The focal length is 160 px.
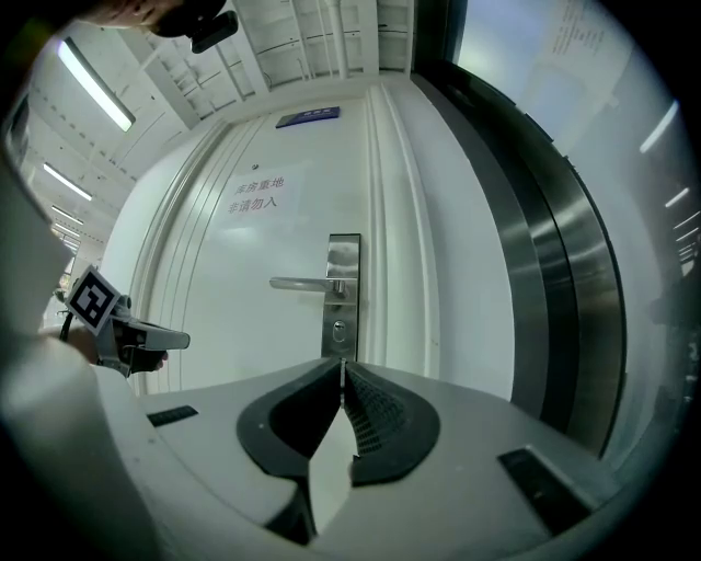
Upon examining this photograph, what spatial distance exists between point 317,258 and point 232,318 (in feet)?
0.820

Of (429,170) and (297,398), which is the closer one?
(297,398)

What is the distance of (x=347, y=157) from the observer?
0.442 m

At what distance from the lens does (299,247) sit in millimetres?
372

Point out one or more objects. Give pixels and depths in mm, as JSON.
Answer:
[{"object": "lock plate", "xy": [342, 288], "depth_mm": 277}, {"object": "small oval keyhole cylinder", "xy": [337, 328], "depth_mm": 304}, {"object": "lever handle", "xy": [305, 286], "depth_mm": 273}]

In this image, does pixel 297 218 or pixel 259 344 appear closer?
pixel 259 344

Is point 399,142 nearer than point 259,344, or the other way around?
point 259,344

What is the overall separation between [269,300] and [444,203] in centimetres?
45.2

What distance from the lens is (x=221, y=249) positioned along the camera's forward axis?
1.307 ft

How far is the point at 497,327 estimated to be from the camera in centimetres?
24.8

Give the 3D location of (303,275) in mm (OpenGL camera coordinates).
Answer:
(-98, 5, -351)

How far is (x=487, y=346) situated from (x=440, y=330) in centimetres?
10.8

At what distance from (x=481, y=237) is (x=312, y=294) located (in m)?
0.389

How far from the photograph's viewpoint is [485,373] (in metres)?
0.228

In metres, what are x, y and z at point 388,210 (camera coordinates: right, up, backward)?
(0.083, 0.141, -0.327)

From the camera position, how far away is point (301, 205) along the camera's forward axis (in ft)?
1.330

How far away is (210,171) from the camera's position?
0.536 meters

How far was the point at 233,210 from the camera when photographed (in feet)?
1.422
